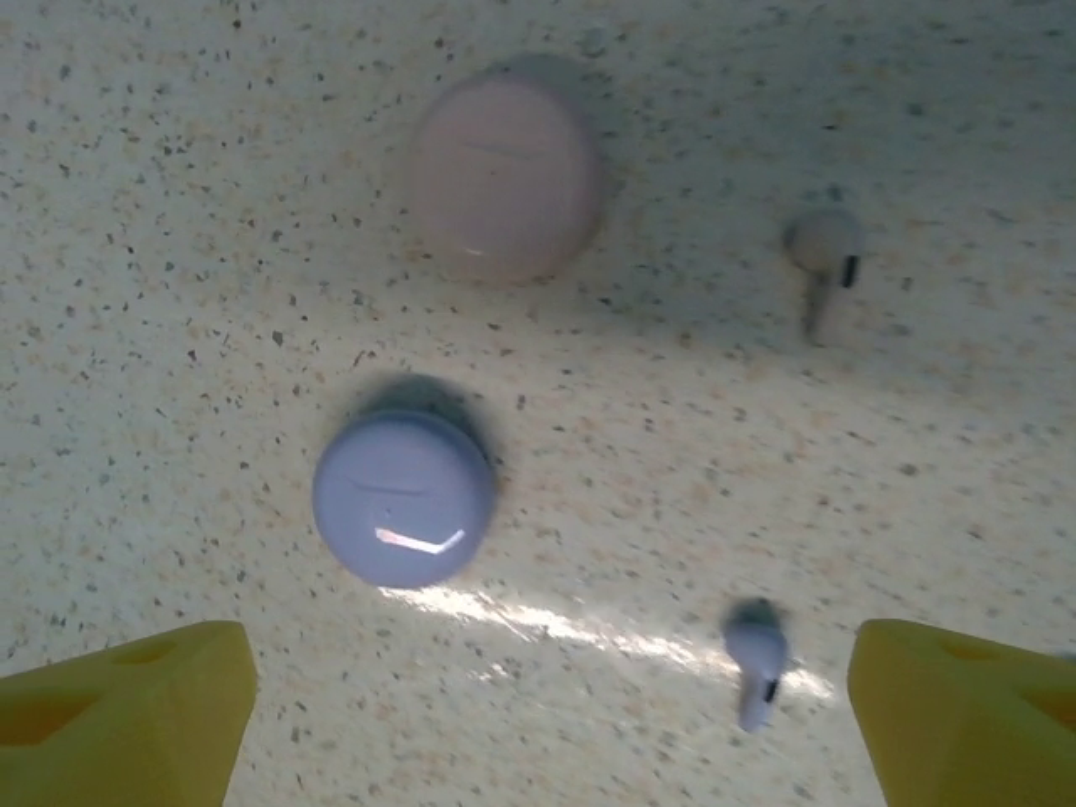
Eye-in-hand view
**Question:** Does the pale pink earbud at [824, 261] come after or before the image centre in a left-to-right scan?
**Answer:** after

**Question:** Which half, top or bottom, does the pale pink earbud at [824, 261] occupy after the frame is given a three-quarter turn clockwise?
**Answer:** top

